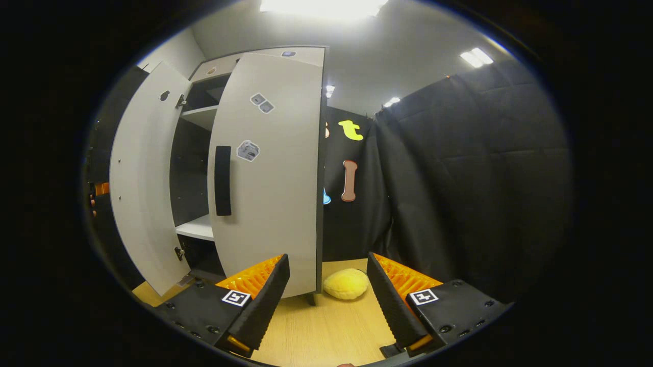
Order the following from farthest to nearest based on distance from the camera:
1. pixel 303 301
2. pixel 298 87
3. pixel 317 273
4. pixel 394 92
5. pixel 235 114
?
pixel 394 92
pixel 303 301
pixel 317 273
pixel 298 87
pixel 235 114

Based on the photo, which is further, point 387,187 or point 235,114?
point 387,187

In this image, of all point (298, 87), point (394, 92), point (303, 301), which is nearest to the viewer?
point (298, 87)

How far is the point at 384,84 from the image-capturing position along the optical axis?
4.489 feet

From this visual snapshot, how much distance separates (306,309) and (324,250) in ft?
1.802

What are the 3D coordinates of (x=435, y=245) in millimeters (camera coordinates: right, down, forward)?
(650, 394, 738)

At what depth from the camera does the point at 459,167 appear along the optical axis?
2.122 feet

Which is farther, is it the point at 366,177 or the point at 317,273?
the point at 366,177

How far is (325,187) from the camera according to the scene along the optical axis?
102.8 cm

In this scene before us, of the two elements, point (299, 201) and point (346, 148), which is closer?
point (299, 201)

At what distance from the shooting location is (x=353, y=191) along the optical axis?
3.681 ft

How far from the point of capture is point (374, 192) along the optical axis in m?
1.229

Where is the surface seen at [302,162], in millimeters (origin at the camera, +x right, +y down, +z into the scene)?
(-55, -66, 377)

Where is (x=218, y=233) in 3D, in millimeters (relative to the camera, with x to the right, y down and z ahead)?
(-263, 128, 319)

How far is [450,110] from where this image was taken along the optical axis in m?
0.637

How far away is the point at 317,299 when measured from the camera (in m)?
0.536

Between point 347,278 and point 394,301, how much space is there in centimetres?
59.9

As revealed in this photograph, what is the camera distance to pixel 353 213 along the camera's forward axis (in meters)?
1.128

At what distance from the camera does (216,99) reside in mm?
523

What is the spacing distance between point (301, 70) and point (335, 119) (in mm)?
934

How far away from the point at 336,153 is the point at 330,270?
2.845 feet

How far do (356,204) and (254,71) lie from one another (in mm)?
1074

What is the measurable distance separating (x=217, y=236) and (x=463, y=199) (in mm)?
1033
